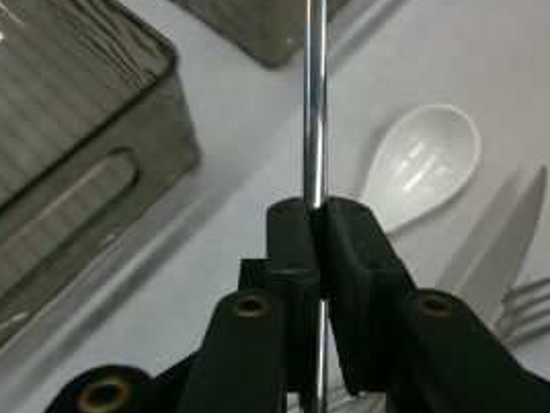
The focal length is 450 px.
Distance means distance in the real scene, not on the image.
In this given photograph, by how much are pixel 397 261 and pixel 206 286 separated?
140 millimetres

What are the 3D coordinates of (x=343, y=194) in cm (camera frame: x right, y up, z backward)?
(3.4, 0.6, -21.9)

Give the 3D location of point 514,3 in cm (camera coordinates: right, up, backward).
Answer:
(14.2, 12.0, -26.0)

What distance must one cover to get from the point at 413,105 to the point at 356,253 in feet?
0.584

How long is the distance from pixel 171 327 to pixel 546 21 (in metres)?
0.266

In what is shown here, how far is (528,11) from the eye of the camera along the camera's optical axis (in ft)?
0.845

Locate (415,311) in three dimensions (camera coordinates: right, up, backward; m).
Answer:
(0.021, -0.016, -0.067)

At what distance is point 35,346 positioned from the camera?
0.195m

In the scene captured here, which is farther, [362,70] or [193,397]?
[362,70]

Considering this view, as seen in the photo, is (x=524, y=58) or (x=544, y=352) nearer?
(x=544, y=352)

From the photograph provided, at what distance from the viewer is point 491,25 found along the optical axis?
25.4 cm

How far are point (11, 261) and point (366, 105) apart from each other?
0.178 metres

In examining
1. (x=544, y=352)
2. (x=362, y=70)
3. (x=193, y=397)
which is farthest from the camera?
(x=362, y=70)

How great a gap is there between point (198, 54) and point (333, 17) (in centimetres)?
8.0

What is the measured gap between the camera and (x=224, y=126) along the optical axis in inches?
9.14

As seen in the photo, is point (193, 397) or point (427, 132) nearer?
point (193, 397)

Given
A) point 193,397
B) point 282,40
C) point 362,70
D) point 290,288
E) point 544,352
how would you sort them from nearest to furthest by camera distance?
point 193,397
point 290,288
point 544,352
point 282,40
point 362,70

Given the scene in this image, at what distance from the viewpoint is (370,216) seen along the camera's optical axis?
3.68 inches

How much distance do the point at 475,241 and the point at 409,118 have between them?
0.218ft

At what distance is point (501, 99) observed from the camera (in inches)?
9.34

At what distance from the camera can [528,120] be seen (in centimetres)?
23.2

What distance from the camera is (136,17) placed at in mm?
159

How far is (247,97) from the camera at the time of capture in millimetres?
238
